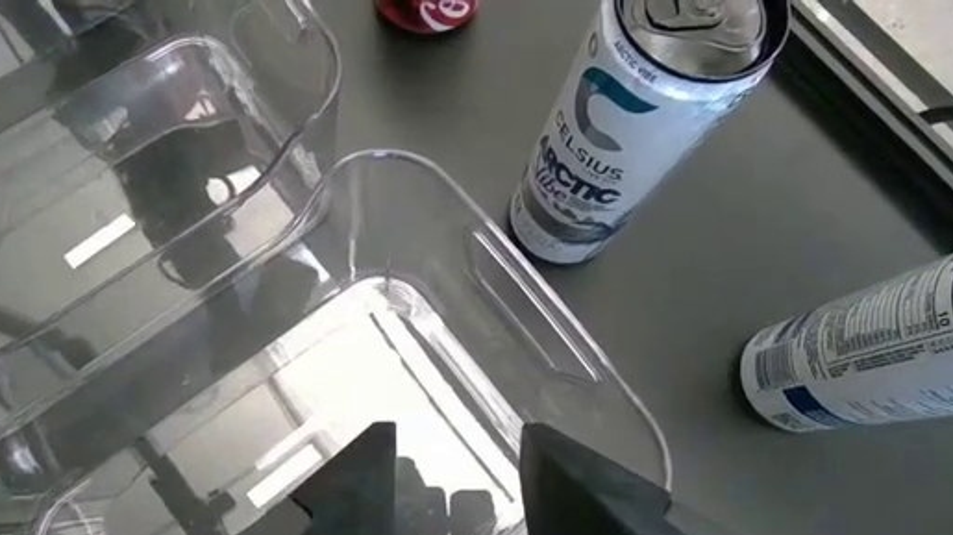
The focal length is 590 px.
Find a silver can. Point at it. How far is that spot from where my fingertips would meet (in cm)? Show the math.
Where the fingertips would meet: pixel (461, 436), depth ≈ 10.9 cm
Silver can: pixel (674, 58), depth ≈ 17.6 cm
Ahead = object depth - fingertip depth = 17.6 - 10.9 = 6.7 cm
Right of the fingertips ≈ 7.1 cm
Down from the fingertips ≈ -10.3 cm
Total distance = √(ahead² + right² + down²) = √(6.7² + 7.1² + (-10.3)²) = 14.2 cm
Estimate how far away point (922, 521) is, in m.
0.295
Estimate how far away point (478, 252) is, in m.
0.236
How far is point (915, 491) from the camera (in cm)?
29.9
